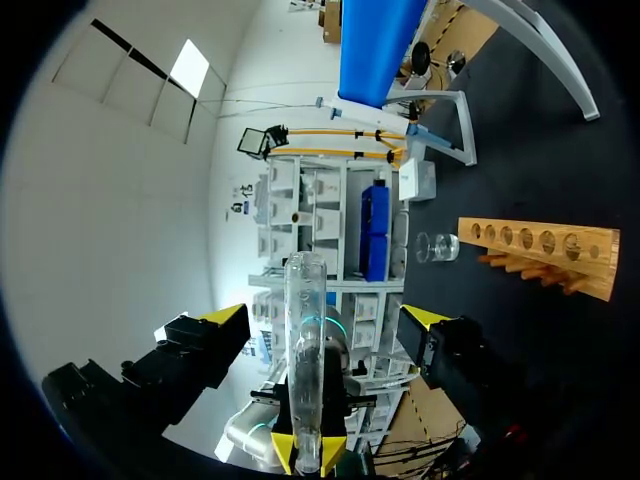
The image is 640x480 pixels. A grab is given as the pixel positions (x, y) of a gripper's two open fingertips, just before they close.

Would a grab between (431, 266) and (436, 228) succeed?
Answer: Yes

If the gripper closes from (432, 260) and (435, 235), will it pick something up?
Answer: No

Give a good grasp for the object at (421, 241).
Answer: [[432, 266], [433, 228]]

